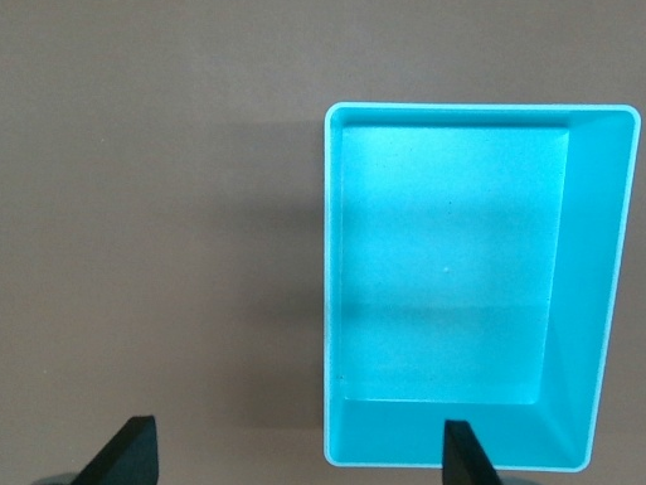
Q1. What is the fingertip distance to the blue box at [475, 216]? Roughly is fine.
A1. 37cm.

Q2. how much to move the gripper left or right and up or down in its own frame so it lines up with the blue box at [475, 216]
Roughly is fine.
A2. Right 15cm and up 6cm.

